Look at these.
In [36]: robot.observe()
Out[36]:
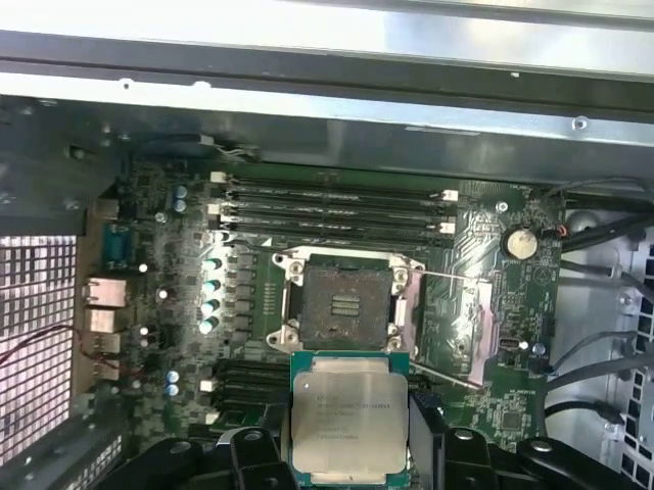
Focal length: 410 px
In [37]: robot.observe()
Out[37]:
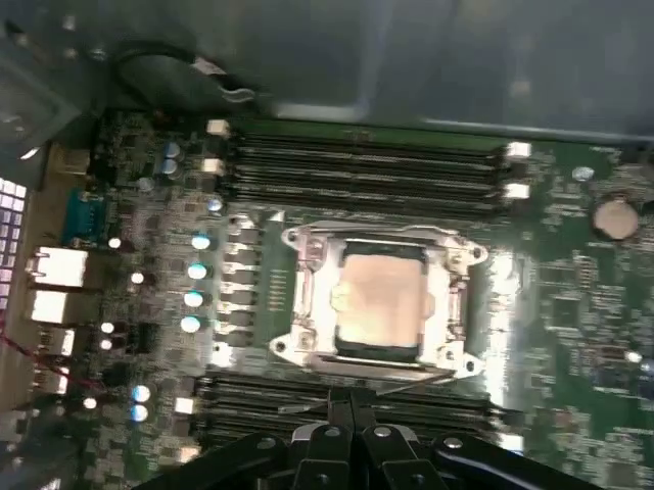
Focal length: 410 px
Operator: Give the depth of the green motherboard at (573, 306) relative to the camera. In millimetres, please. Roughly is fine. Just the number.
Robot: 211
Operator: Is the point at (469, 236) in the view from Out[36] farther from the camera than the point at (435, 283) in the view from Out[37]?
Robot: yes
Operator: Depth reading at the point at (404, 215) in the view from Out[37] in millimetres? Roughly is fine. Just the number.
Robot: 218
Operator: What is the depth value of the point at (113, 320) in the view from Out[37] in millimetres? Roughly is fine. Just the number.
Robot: 219
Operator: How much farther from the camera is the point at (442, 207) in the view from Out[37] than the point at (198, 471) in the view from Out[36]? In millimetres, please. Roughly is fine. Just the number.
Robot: 117
